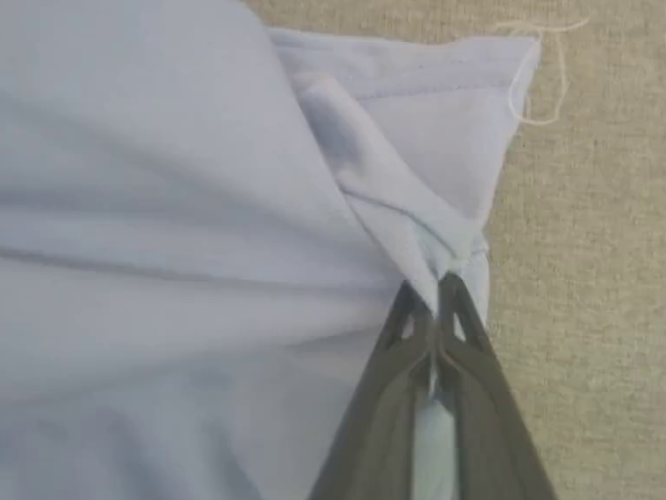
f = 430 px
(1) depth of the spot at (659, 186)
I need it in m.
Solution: 0.119 metres
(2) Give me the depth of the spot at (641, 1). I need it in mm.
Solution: 126 millimetres
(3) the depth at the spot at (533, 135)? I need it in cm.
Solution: 12.9 centimetres
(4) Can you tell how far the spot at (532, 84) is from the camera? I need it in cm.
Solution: 13.0 centimetres
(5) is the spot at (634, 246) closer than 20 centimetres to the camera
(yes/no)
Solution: Yes
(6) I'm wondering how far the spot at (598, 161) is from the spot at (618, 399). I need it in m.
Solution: 0.075 metres
